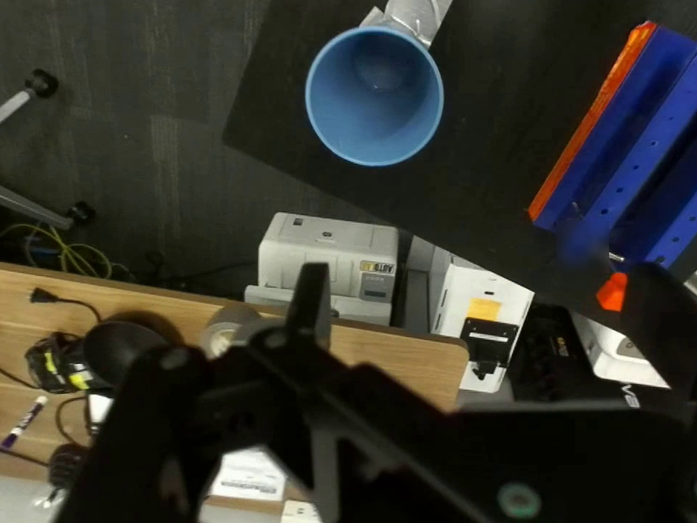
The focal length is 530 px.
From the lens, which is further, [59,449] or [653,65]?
[59,449]

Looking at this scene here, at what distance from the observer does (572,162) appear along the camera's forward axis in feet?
1.531

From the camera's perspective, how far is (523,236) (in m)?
0.536

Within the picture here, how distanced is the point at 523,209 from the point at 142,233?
58.66 inches

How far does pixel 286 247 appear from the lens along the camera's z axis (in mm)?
1524

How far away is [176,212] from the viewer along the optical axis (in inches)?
66.88

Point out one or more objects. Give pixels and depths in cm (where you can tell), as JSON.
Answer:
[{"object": "cup", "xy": [374, 108], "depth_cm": 44.0}, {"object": "wooden desk", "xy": [390, 359]}]

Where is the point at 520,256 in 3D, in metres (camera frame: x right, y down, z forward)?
(0.183, -0.006, 0.549)

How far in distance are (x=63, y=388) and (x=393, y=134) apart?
0.999 metres

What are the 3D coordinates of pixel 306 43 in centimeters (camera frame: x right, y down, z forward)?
(-3.6, -18.8, 45.9)

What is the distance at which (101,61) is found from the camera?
1.459m

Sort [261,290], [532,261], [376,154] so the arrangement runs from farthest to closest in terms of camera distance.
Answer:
[261,290] > [532,261] > [376,154]

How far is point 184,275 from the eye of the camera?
1.836 meters

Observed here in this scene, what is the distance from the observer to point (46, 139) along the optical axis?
161.1cm

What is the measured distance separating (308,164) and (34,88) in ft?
4.166

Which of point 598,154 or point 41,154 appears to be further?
point 41,154

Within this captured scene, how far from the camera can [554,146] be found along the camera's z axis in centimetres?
48.0

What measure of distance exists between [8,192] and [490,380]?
4.856ft
